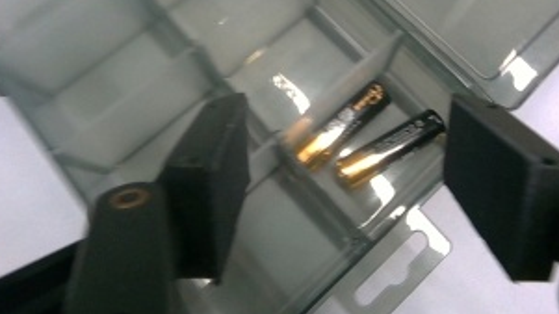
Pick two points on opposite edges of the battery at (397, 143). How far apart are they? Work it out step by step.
Real size ≈ 5.2 cm
Endpoints: (339, 178), (440, 119)
Size in pixels = √((440 - 339)² + (178 - 119)²) = 117 px
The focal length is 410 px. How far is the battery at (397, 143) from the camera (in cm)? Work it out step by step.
Distance = focal length × real size / size in pixels = 410 × 5.2 / 117 = 18.2 cm
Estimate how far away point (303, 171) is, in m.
0.17
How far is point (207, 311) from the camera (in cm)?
16.2
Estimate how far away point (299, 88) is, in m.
0.19
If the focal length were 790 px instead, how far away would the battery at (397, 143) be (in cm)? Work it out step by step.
Distance = focal length × real size / size in pixels = 790 × 5.2 / 117 = 35.1 cm
